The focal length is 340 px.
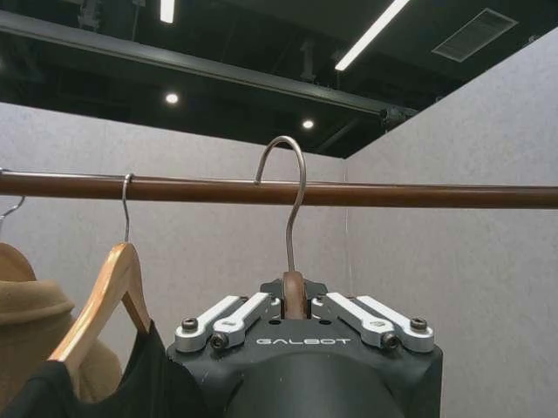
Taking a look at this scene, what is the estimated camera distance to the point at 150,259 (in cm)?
184.2

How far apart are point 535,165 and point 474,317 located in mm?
628

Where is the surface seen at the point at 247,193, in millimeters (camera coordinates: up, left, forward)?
(18, 30, 365)

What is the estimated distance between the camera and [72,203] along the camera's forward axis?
1.747 meters

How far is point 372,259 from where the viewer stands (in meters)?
2.041

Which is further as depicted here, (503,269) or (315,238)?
(315,238)

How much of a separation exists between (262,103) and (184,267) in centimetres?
373.8

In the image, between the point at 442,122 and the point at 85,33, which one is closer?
the point at 442,122

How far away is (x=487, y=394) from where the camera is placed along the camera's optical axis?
1287 mm

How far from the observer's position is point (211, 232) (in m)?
1.994

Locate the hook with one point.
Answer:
(302, 178)

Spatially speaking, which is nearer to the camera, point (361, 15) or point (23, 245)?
point (23, 245)

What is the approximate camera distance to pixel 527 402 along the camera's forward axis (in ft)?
3.788

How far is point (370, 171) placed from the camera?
2142mm

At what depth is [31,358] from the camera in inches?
12.45

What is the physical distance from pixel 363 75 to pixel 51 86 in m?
4.338

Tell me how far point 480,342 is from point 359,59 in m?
3.685

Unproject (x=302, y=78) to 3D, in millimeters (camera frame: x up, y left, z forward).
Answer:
(1665, -345, 4295)
